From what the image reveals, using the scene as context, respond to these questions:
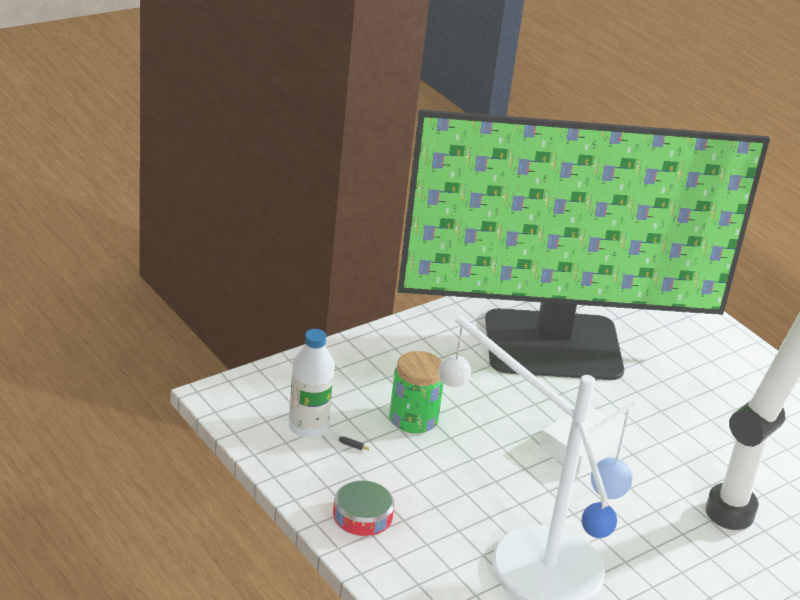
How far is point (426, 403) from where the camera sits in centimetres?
234.7

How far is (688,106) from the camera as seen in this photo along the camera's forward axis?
5292 mm

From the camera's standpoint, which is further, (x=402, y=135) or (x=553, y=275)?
(x=402, y=135)

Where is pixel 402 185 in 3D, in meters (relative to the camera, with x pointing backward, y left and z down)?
(-3.326, -0.005, -0.241)

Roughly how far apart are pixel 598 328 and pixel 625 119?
2.64 metres

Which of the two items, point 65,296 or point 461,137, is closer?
point 461,137

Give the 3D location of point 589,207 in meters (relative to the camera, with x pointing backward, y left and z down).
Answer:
(-2.444, -0.294, -0.143)

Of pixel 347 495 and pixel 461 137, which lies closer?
pixel 347 495

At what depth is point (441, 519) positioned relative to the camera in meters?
2.24

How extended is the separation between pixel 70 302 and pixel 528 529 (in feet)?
6.99

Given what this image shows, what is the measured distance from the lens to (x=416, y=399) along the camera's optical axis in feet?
7.68

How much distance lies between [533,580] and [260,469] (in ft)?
1.42

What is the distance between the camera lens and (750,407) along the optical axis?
218.0 cm

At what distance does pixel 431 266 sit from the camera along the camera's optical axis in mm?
2502

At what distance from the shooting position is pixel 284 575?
3.34 metres

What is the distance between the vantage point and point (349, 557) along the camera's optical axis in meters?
2.16

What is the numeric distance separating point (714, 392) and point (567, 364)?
0.789ft
